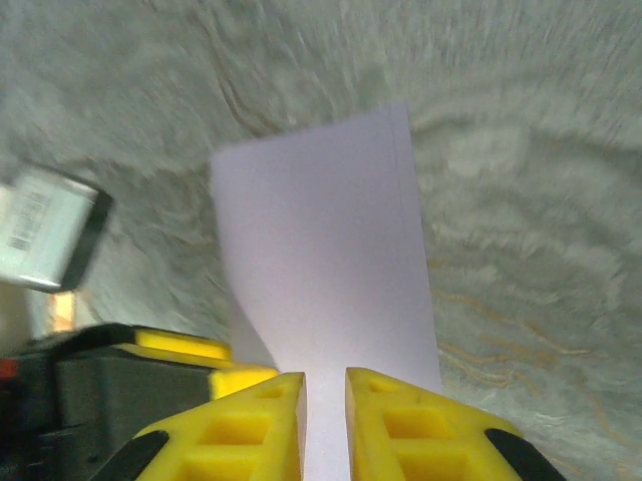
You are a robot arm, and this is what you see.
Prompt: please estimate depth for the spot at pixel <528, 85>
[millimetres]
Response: About 111 millimetres.

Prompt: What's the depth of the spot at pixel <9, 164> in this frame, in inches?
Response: About 18 inches.

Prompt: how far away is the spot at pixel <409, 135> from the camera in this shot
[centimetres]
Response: About 14 centimetres.

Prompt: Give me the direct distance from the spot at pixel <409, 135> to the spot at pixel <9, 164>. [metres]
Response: About 0.53 metres.

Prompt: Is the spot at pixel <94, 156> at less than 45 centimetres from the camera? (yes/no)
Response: Yes.

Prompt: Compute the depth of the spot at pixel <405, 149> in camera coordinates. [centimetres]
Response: About 14 centimetres.

